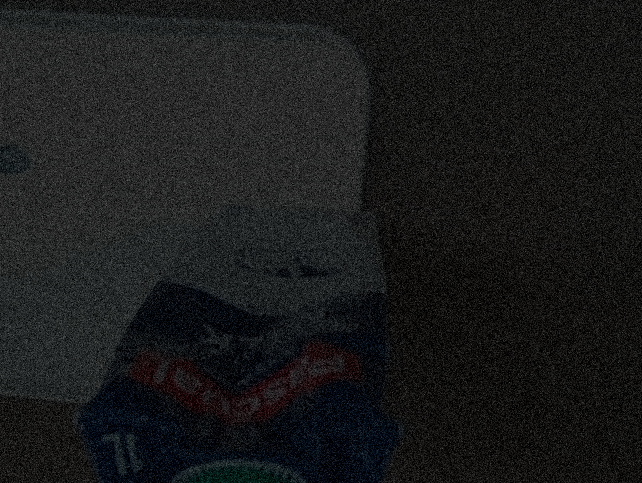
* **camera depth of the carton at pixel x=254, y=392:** 128mm
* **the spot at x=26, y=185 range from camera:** 372mm
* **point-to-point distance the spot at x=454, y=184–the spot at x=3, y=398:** 304mm
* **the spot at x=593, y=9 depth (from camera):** 340mm
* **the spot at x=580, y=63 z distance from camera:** 345mm
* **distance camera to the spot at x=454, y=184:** 360mm
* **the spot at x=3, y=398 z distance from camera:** 401mm
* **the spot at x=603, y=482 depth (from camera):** 383mm
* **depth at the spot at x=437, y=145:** 357mm
